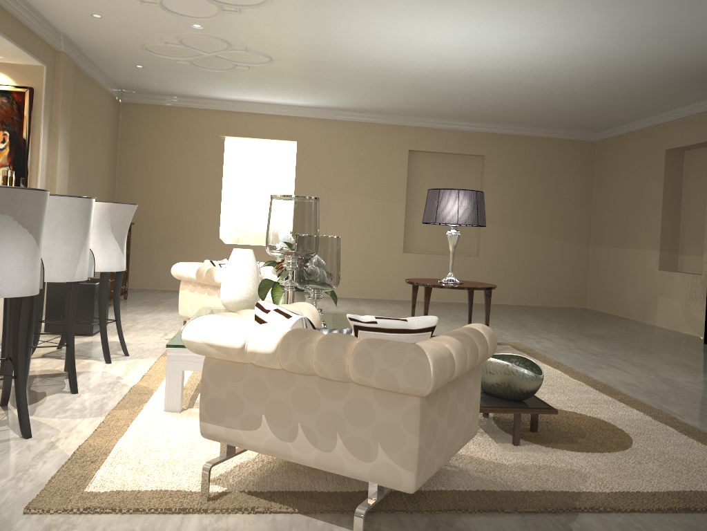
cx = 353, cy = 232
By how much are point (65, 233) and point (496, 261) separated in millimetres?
6143

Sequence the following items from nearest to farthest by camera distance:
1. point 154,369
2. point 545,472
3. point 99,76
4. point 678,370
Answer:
point 545,472
point 154,369
point 678,370
point 99,76

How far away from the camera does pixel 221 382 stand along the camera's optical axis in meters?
1.91

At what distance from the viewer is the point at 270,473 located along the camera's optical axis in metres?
2.06

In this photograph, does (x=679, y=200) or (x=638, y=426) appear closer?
(x=638, y=426)

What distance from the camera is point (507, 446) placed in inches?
96.9

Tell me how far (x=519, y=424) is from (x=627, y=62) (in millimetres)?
3724

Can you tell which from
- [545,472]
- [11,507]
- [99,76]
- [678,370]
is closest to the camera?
[11,507]

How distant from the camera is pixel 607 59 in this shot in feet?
16.4

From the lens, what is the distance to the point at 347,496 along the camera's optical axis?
1915 mm

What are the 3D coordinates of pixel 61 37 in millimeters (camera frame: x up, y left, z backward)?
(1664, 2493, -5224)

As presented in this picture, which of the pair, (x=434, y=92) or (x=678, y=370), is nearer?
(x=678, y=370)

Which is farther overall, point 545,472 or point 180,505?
point 545,472

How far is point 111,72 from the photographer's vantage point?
6544mm

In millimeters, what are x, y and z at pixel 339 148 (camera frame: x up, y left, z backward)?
(1075, 181, -7799)

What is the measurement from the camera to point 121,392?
298 cm

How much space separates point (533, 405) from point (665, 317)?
4.83m

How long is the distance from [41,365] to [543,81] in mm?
4780

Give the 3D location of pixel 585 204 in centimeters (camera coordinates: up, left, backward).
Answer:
(38, -312, -822)

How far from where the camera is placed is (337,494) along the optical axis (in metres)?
1.94

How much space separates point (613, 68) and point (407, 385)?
459cm

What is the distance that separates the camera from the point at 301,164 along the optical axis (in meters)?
7.74

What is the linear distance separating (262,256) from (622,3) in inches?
200
